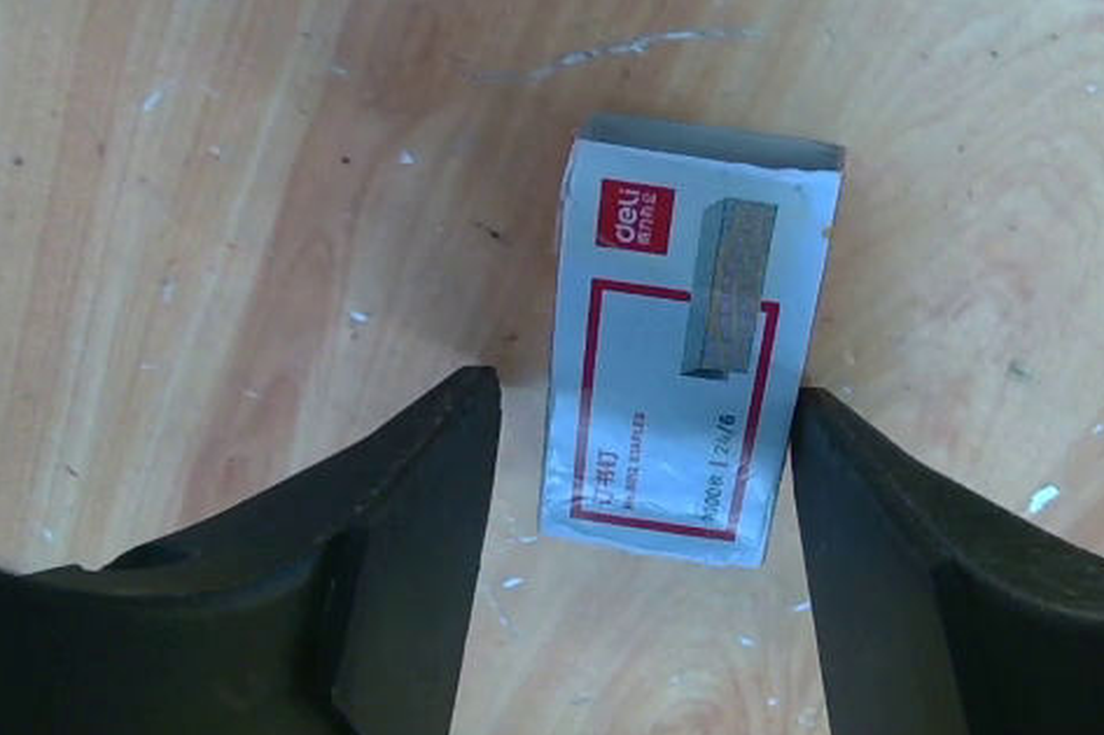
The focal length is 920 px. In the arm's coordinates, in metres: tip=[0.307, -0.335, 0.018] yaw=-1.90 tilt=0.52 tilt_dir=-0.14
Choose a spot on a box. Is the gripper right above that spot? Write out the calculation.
Box: at (694, 229)
Going straight down, the gripper lands at: (639, 396)
Offset right in the image ≈ 0.009 m
Offset up in the image ≈ 0.033 m
Image right, in the arm's axes = (cos(yaw), sin(yaw)) = (cos(-1.90), sin(-1.90)) = (-0.323, -0.946)
Image up, in the arm's axes = (-sin(yaw), cos(yaw)) = (0.946, -0.323)
Move = offset right × image right + offset up × image up = 0.009 × (-0.323, -0.946) + 0.033 × (0.946, -0.323) = (0.028, -0.019) m
New position = tip + move = (0.307, -0.335) + (0.028, -0.019) = (0.335, -0.354) m
Length of the move = √(0.028² + (-0.019)²) = 0.034 m
Lined up (within 0.02 m)? 0.034 ≥ 0.02, so no
